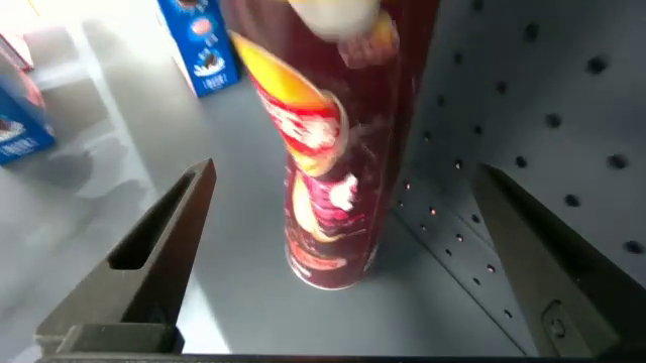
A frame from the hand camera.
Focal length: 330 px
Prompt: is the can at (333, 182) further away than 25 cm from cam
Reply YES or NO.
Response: NO

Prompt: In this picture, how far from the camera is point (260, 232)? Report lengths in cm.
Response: approximately 25 cm

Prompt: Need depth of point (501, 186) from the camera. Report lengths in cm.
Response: approximately 10 cm

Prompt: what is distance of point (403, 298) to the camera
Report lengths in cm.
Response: approximately 23 cm

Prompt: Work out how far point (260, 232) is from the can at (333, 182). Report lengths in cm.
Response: approximately 14 cm

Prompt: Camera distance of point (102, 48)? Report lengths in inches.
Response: approximately 16 in

